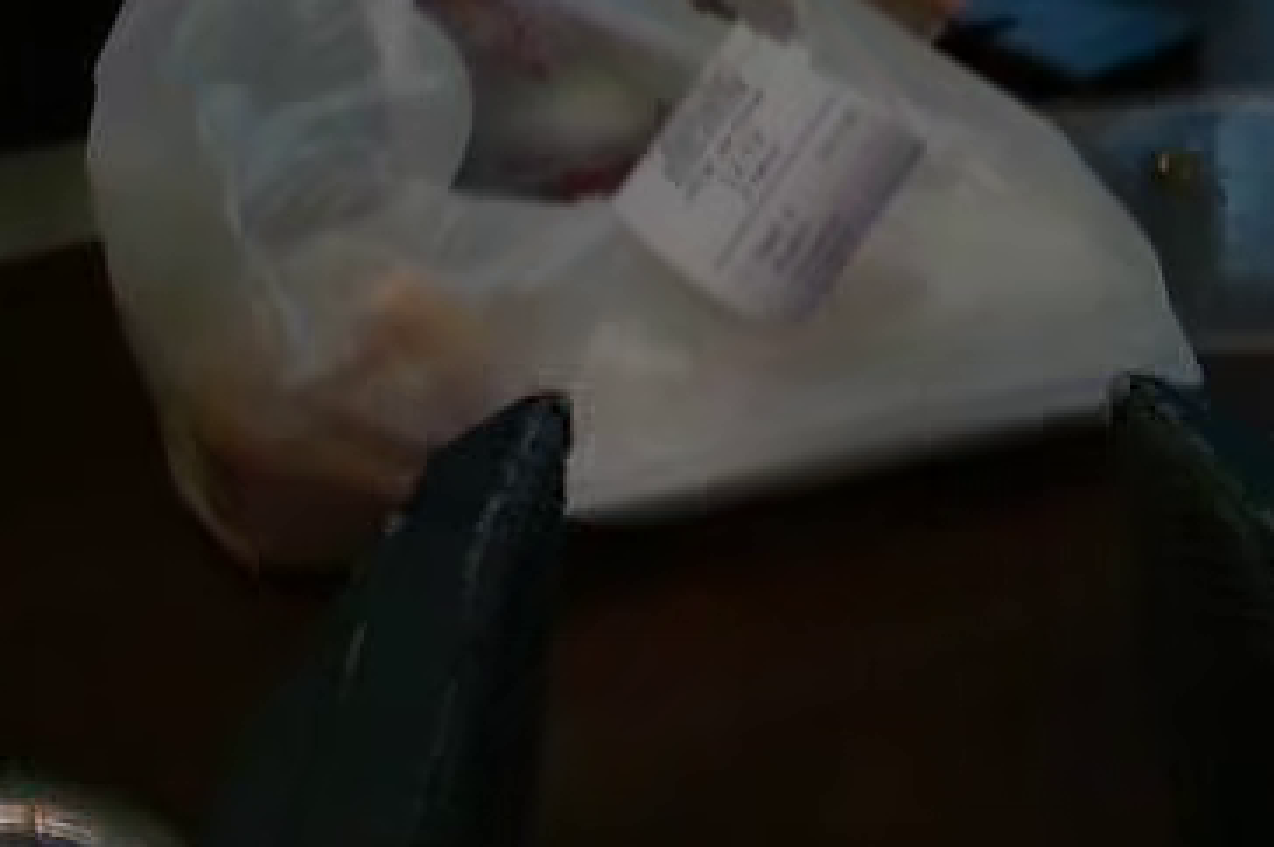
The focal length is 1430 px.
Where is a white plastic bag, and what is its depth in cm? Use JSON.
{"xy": [330, 302], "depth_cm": 32.3}
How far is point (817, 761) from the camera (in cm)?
29.2
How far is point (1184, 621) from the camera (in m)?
0.093
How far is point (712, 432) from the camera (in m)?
0.333
